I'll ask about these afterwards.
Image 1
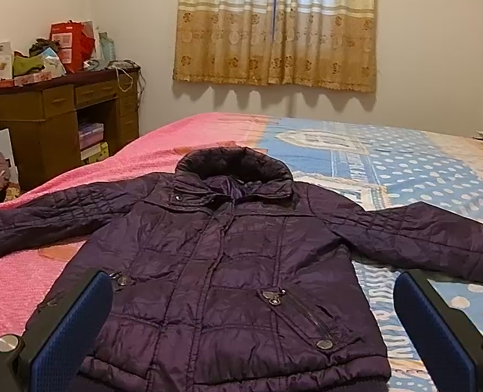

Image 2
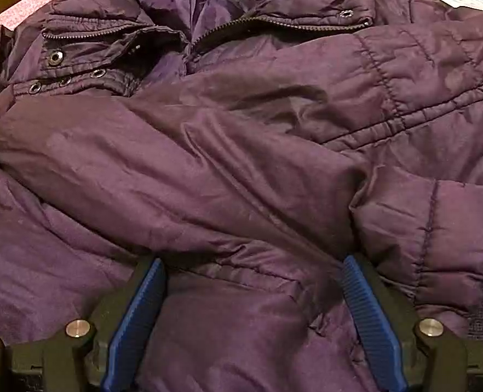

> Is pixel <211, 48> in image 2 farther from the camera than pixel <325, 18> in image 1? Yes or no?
No
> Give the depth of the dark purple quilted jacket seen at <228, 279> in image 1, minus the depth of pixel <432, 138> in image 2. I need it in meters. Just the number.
0.28
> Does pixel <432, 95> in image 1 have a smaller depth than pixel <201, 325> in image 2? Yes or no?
No
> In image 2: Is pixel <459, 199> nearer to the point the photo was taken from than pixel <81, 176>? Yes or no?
Yes
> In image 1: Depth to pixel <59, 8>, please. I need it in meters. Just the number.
1.80
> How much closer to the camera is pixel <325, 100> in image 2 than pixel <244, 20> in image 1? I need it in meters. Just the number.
1.79
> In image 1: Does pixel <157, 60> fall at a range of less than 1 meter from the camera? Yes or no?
No
